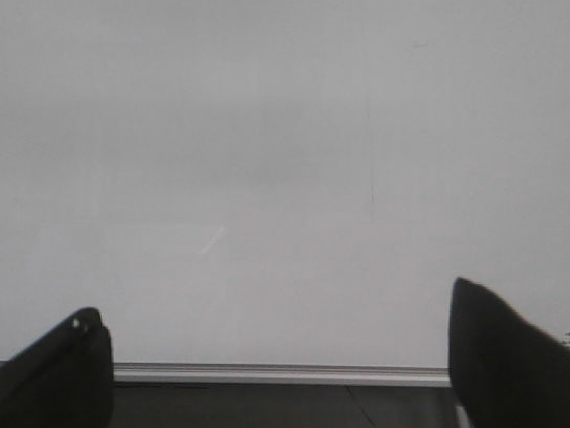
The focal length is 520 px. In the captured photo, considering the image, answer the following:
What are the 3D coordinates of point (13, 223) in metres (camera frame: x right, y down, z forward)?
(-0.186, 0.006, 0.354)

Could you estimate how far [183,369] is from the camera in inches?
16.17

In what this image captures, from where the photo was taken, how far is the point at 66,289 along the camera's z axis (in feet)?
1.25

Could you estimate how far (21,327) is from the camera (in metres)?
0.40

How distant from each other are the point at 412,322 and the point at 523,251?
9.3 cm

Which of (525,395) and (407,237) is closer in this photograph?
(525,395)

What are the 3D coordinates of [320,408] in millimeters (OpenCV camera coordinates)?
(71, 394, 1070)

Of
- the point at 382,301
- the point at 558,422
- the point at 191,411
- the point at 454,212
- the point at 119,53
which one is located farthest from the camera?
the point at 191,411

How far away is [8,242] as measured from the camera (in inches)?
14.20

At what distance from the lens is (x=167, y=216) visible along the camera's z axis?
1.156 feet

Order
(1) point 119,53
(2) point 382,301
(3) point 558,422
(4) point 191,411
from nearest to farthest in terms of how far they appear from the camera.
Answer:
(3) point 558,422 < (1) point 119,53 < (2) point 382,301 < (4) point 191,411

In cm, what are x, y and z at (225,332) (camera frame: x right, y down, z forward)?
(-4.6, 9.1, 40.0)

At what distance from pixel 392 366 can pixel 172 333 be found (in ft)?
0.57

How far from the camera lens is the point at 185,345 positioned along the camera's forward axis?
1.331 ft

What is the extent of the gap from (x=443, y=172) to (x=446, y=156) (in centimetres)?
1.2

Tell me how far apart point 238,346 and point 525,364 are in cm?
33.7

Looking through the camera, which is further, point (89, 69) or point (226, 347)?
point (226, 347)

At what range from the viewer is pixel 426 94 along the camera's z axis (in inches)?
12.49

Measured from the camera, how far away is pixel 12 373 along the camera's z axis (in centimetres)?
8.5

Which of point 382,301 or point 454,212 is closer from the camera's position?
point 454,212

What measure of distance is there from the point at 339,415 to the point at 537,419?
1052 millimetres

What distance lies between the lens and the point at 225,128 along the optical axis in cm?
32.5

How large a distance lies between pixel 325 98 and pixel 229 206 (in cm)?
9.7
